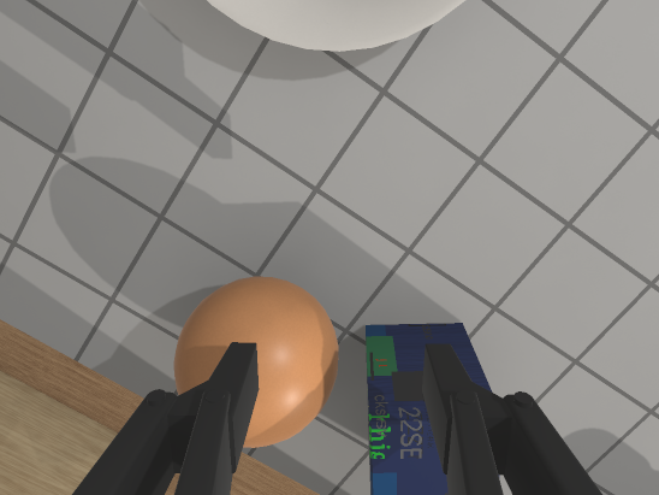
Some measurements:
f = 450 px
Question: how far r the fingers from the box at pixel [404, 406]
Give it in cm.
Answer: 3.6 cm

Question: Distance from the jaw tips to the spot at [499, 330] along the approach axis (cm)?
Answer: 6.8 cm

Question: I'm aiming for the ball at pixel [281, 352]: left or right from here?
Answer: left

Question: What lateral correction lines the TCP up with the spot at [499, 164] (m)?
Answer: 0.069 m to the right

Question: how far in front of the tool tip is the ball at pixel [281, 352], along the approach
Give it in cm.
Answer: 1.3 cm

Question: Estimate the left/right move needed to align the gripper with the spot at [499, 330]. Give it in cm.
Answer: 7.7 cm to the right

